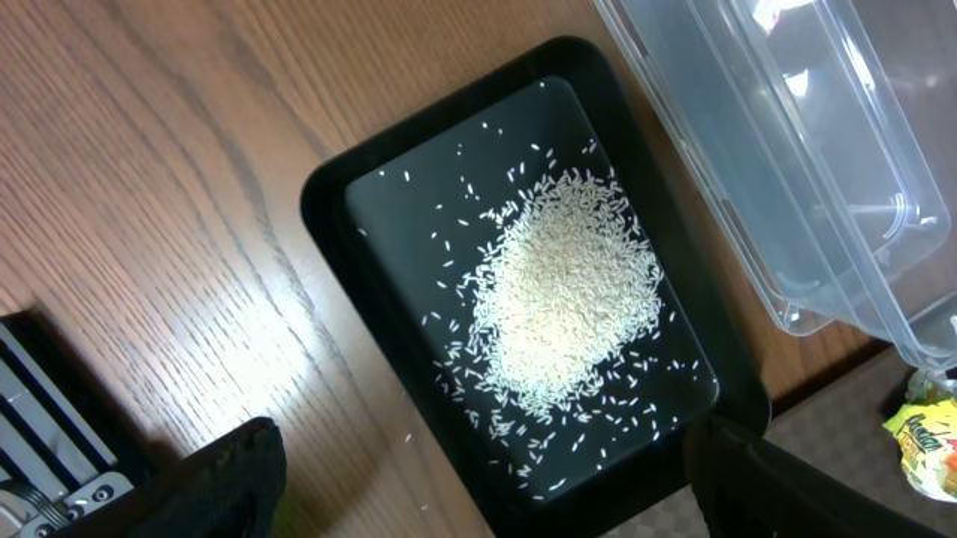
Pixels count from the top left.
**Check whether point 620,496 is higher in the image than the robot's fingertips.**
No.

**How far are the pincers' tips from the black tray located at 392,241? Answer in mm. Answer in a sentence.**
The Euclidean distance from the gripper fingertips to the black tray located at 392,241 is 216mm.

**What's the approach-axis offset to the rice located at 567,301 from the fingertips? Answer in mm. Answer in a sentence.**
Only counting the approach direction, the rice located at 567,301 is forward of the fingertip plane by 201mm.

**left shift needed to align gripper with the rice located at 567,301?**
No

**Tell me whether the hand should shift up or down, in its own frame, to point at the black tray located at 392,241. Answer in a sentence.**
In the gripper frame, the vertical direction toward the black tray located at 392,241 is down.

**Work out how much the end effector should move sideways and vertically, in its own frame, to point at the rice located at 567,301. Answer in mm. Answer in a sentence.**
To line the gripper up with the rice located at 567,301 in its own frame, it should move 55mm right and 83mm down.

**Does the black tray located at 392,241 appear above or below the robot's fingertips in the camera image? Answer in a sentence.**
The black tray located at 392,241 appears above the robot's fingertips in the camera image.

